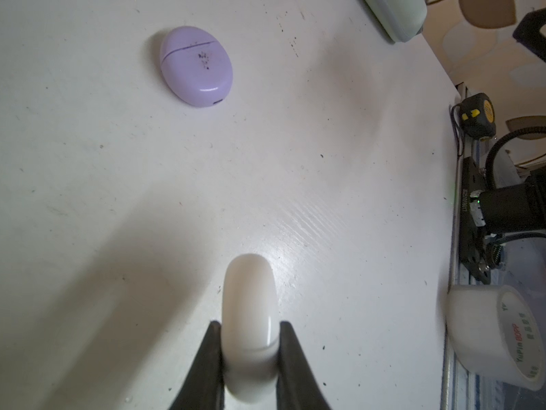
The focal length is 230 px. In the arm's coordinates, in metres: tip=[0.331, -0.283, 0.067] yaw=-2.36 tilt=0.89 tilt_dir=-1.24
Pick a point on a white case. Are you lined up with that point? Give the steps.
White case: at (248, 301)
Spot straight below the gripper: (208, 319)
Error right in the picture ≈ -0.010 m, ignoring height (the point only appears right of the landing spot because of the viewpoint)
Error up in the picture ≈ 0.014 m
Picture right, in the arm's axes = (cos(yaw), sin(yaw)) = (cos(-2.36), sin(-2.36)) = (-0.710, -0.704)
Picture up, in the arm's axes = (-sin(yaw), cos(yaw)) = (0.704, -0.710)
Move = error right × picture right + error up × picture up = -0.010 × (-0.710, -0.704) + 0.014 × (0.704, -0.710) = (0.017, -0.003) m
Goal = tip + move = (0.331, -0.283) + (0.017, -0.003) = (0.348, -0.286) m
Length of the move = √(0.017² + (-0.003)²) = 0.017 m
Lined up (within 0.02 m)? 0.017 < 0.02, so yes
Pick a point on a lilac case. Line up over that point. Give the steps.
Lilac case: at (196, 66)
Spot straight below the gripper: (208, 319)
Error right in the picture ≈ -0.025 m
Error up in the picture ≈ 0.143 m
Picture right, in the arm's axes = (cos(yaw), sin(yaw)) = (cos(-2.36), sin(-2.36)) = (-0.710, -0.704)
Picture up, in the arm's axes = (-sin(yaw), cos(yaw)) = (0.704, -0.710)
Move = error right × picture right + error up × picture up = -0.025 × (-0.710, -0.704) + 0.143 × (0.704, -0.710) = (0.118, -0.084) m
Goal = tip + move = (0.331, -0.283) + (0.118, -0.084) = (0.449, -0.367) m
Length of the move = √(0.118² + (-0.084)²) = 0.145 m
Lined up before the move (within 0.02 m)? 0.145 ≥ 0.02, so no
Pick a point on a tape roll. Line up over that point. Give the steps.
Tape roll: at (498, 337)
Spot straight below the gripper: (208, 319)
Error right in the picture ≈ 0.292 m
Error up in the picture ≈ -0.031 m
Picture right, in the arm's axes = (cos(yaw), sin(yaw)) = (cos(-2.36), sin(-2.36)) = (-0.710, -0.704)
Picture up, in the arm's axes = (-sin(yaw), cos(yaw)) = (0.704, -0.710)
Move = error right × picture right + error up × picture up = 0.292 × (-0.710, -0.704) + (-0.031) × (0.704, -0.710) = (-0.229, -0.184) m
Goal = tip + move = (0.331, -0.283) + (-0.229, -0.184) = (0.102, -0.467) m
Length of the move = √((-0.229)² + (-0.184)²) = 0.294 m
Lined up before the move (within 0.02 m)? 0.294 ≥ 0.02, so no
